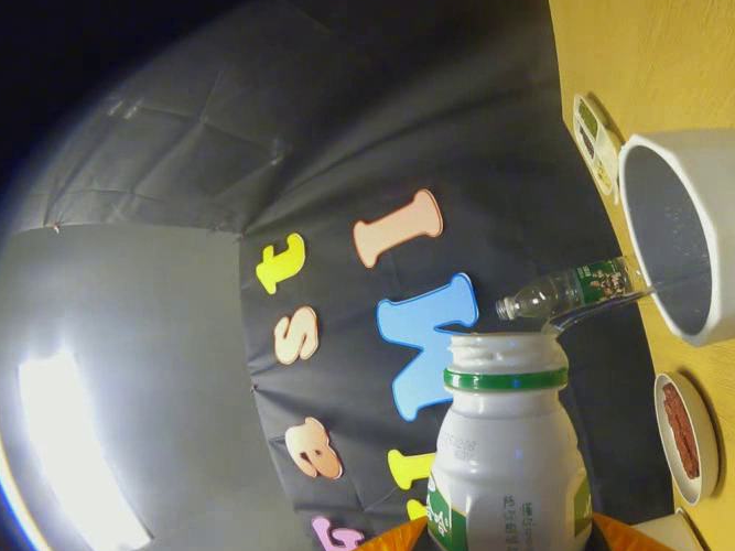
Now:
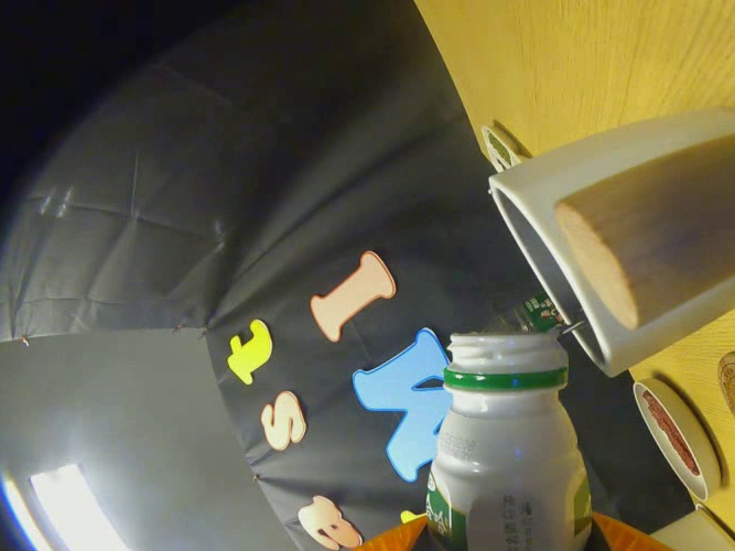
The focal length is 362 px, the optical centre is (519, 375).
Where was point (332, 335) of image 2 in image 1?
[367, 261]
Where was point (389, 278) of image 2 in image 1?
[438, 218]
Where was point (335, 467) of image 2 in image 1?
[336, 392]
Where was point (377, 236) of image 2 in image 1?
[436, 177]
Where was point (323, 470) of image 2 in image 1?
[323, 392]
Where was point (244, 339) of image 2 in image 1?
[277, 250]
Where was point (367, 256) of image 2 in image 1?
[422, 193]
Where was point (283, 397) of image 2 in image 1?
[302, 312]
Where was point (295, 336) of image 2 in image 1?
[330, 256]
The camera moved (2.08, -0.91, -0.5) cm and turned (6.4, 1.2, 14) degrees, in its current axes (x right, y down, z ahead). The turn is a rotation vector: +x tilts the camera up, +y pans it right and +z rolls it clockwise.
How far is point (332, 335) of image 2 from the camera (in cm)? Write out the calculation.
In image 1: (367, 261)
Lens distortion: too large to triangulate
Estimated depth ≈ 75.1 cm
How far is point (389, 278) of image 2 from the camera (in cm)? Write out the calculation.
In image 1: (438, 218)
Lens distortion: too large to triangulate
Estimated depth ≈ 72.3 cm
